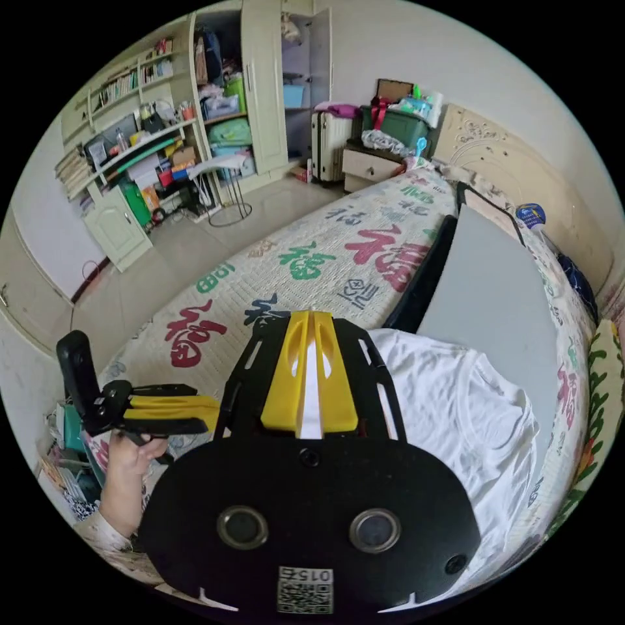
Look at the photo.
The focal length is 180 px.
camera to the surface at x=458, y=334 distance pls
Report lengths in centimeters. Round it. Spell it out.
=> forty-four centimetres
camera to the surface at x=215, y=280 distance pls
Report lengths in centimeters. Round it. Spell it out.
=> fifty-nine centimetres
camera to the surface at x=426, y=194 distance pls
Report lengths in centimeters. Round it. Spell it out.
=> one hundred six centimetres
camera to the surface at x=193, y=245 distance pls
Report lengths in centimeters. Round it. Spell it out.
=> two hundred twelve centimetres
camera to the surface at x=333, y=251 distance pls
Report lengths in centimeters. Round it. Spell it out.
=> sixty-seven centimetres
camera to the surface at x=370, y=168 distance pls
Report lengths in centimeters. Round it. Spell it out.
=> one hundred seventy-seven centimetres
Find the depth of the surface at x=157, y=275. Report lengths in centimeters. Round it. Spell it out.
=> one hundred eighty-nine centimetres
